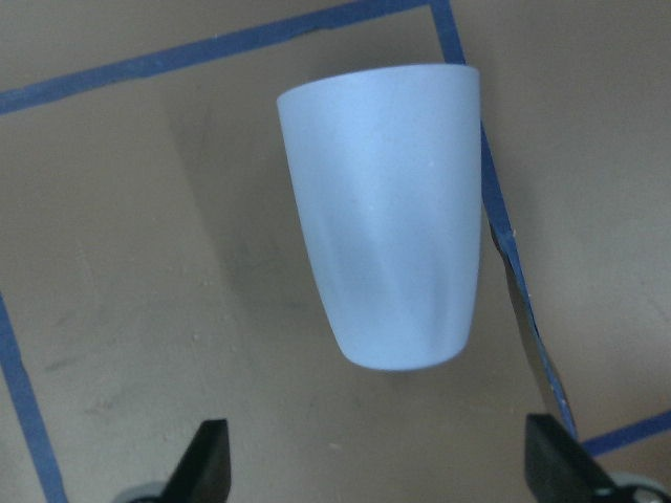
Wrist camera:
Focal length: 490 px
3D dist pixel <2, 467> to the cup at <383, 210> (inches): 8
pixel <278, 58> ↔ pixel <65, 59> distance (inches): 4
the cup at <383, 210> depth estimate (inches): 7
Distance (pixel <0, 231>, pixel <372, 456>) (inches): 8
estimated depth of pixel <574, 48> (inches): 10
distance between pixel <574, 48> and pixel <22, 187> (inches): 11
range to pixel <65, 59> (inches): 9
